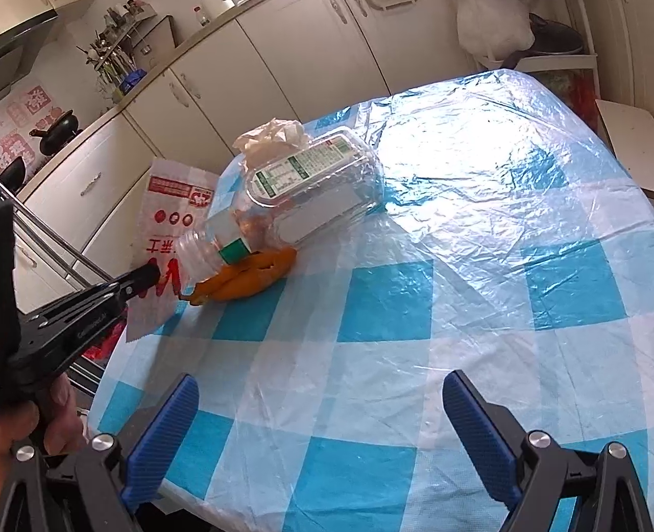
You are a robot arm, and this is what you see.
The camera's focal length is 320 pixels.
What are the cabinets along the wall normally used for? They are normally used for storing kitchen items such as dishes, cookware and food.
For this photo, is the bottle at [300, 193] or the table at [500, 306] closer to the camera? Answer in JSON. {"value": "table"}
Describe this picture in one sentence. Black grippers with blue pads are near a table in a kitchen, where a clear plastic container, an orange item, a crumpled tissue and a printed bag lie on a blue and white checked cover.
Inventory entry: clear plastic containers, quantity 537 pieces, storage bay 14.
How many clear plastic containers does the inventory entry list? The entry lists 537 pieces.
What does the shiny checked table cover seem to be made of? Thin plastic
